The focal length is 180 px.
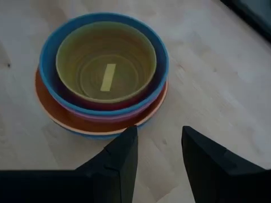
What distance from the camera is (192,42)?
0.377 metres

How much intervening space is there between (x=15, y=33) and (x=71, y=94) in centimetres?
24.4

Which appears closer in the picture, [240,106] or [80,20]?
[80,20]

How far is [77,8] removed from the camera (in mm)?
397

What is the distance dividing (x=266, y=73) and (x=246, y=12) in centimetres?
15.8

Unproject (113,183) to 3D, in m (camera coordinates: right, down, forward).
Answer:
(-0.007, 0.025, 0.056)

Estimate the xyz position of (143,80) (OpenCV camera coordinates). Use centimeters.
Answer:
(1.1, -2.7, 24.2)

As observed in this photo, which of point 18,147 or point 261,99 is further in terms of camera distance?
point 261,99

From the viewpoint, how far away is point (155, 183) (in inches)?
9.89

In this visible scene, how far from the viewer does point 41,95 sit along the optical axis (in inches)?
8.52

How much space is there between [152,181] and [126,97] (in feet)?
0.424

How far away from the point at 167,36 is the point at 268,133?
10.08 inches

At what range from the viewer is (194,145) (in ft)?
0.257

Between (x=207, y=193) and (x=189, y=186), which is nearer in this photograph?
(x=207, y=193)

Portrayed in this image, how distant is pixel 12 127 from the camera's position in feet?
0.893

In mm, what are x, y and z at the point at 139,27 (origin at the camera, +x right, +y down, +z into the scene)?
(6, -102, 250)

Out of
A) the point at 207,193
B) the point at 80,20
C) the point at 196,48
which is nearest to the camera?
the point at 207,193

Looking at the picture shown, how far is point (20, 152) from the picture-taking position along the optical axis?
0.843 feet

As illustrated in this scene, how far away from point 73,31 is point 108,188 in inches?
9.39

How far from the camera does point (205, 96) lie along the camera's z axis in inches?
12.60

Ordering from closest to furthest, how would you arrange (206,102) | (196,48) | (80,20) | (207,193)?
(207,193) → (80,20) → (206,102) → (196,48)

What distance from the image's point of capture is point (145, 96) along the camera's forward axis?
0.723 feet

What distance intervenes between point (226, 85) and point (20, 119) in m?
0.351
